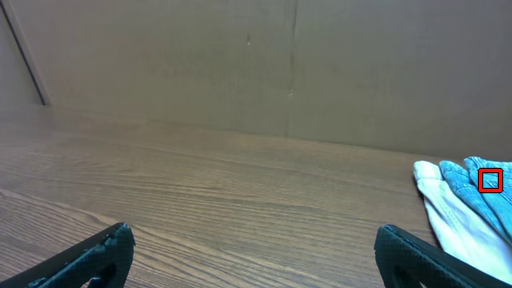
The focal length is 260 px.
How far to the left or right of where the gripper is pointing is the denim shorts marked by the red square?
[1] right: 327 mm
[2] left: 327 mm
1
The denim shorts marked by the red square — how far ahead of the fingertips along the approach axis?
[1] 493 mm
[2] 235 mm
2
